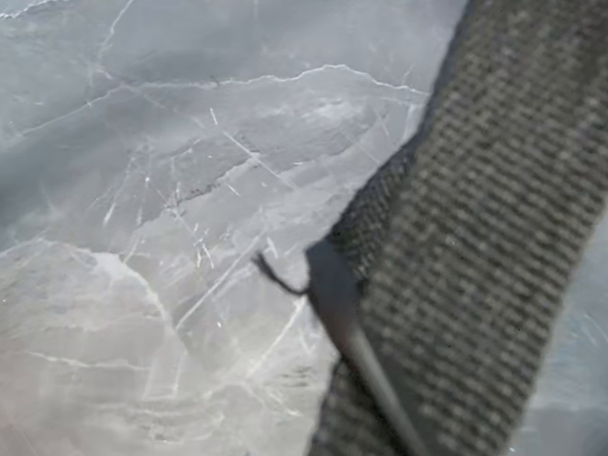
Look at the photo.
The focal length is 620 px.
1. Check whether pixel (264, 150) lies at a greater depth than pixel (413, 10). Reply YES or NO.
NO
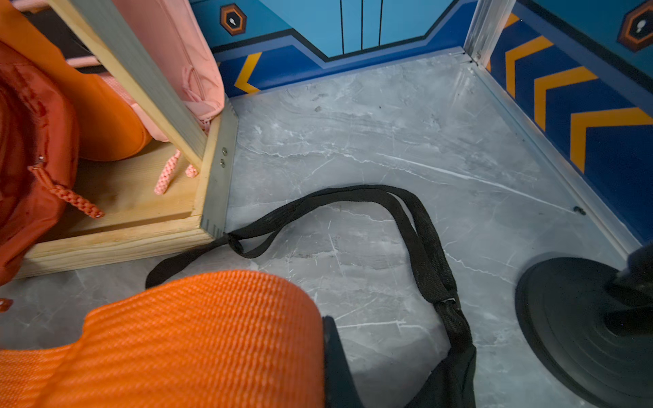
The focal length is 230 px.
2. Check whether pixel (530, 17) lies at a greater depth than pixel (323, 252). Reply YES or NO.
YES
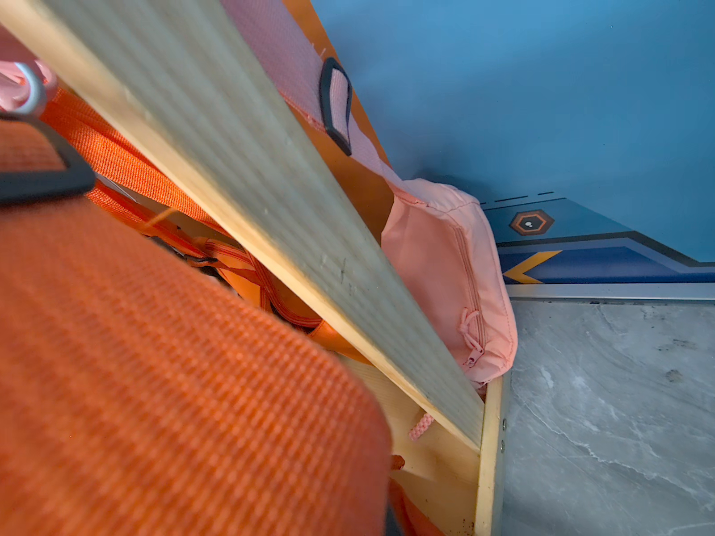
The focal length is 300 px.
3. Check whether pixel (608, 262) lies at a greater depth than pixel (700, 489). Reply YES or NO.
YES
